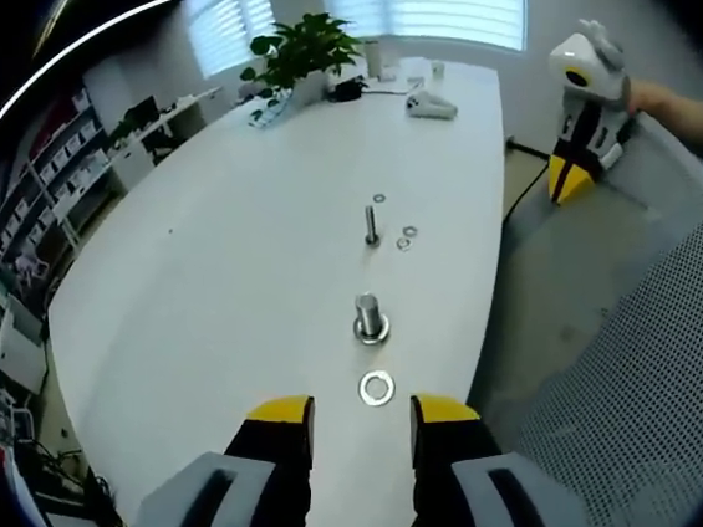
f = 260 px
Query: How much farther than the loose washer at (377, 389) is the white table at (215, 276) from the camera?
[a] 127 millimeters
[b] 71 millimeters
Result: a
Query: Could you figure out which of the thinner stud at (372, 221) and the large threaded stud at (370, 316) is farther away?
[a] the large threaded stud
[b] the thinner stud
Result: b
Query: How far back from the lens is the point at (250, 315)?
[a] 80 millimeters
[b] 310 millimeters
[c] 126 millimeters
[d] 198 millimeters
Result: b
